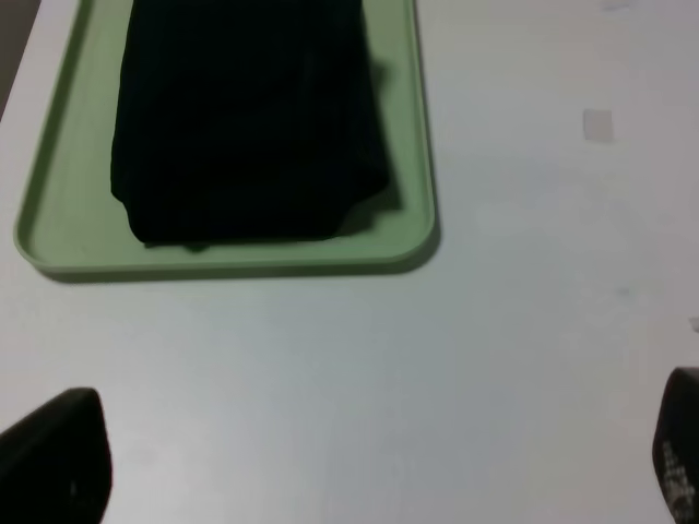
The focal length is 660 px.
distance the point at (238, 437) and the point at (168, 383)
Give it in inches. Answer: Around 2.1 in.
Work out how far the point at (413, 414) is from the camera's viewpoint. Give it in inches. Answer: Around 14.6 in.
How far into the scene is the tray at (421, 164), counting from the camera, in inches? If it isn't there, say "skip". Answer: Around 18.0 in.
